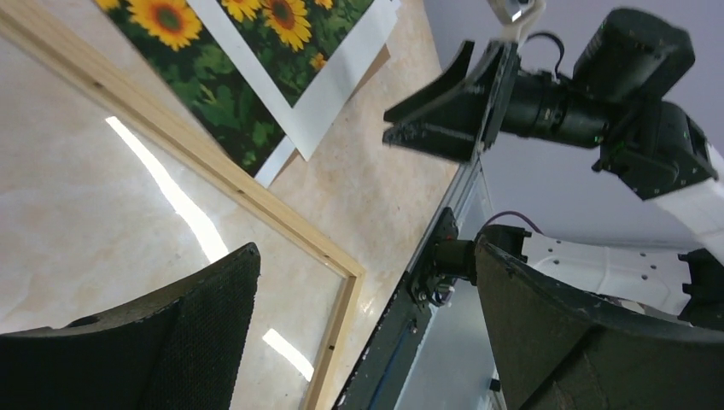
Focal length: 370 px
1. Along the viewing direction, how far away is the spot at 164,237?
about 268 mm
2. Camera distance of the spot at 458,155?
about 318 mm
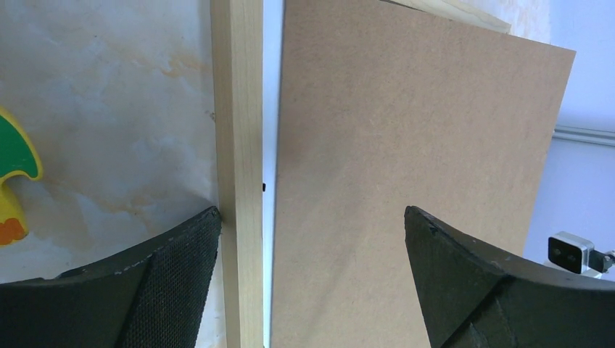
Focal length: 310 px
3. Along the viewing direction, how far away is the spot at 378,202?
about 222 mm
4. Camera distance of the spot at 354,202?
about 207 mm
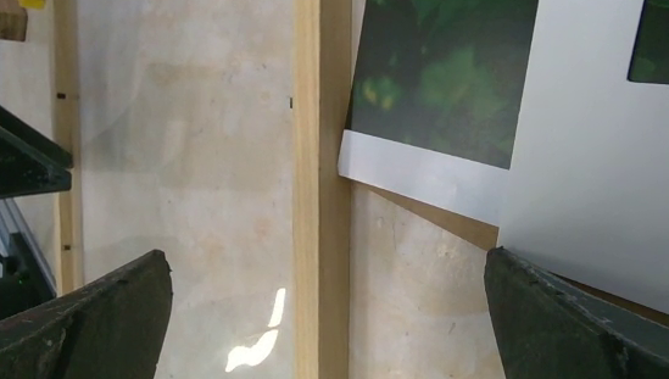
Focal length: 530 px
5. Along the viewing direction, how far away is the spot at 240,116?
about 245 mm
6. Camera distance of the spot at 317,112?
about 184 mm
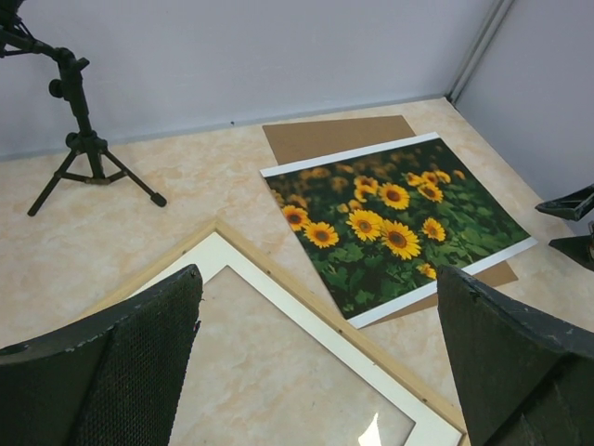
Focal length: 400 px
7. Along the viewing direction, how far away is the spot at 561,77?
about 725 mm
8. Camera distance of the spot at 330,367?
about 487 mm
